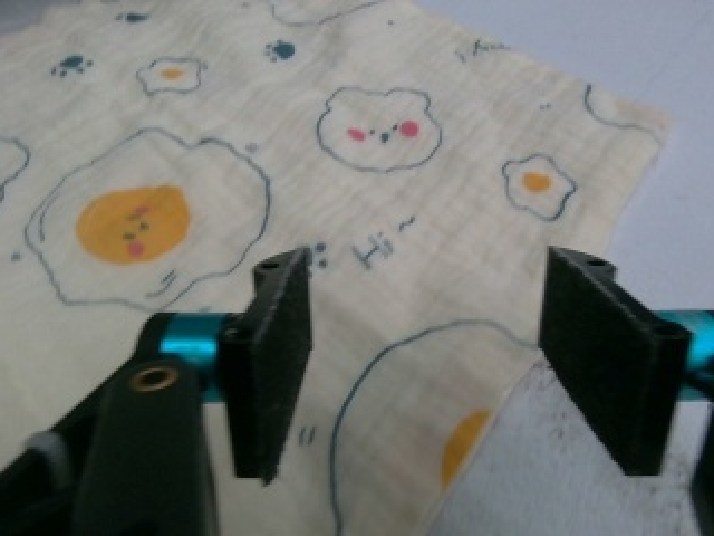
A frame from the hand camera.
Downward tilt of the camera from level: 54°
